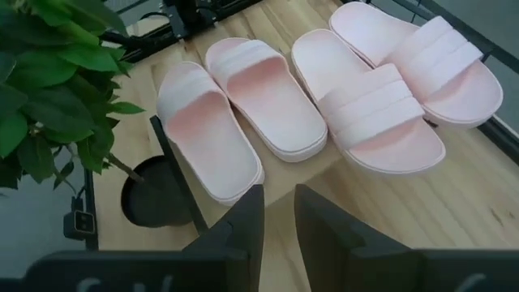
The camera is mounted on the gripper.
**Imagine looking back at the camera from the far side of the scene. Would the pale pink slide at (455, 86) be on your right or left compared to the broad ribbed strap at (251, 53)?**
left

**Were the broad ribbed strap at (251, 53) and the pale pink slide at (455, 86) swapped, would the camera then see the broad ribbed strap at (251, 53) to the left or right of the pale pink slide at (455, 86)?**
right

